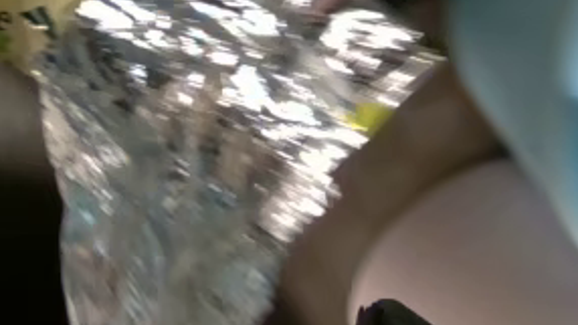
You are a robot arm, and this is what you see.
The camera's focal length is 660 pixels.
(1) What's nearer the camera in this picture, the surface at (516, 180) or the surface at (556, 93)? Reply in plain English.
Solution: Depth-wise, of the surface at (516, 180) and the surface at (556, 93), the nearer is the surface at (556, 93).
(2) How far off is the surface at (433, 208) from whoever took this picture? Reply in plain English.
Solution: The distance from the camera to the surface at (433, 208) comes out to 16.7 cm.
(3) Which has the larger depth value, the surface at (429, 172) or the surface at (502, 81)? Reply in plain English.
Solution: Between the surface at (429, 172) and the surface at (502, 81), the object deeper in the scene is the surface at (429, 172).
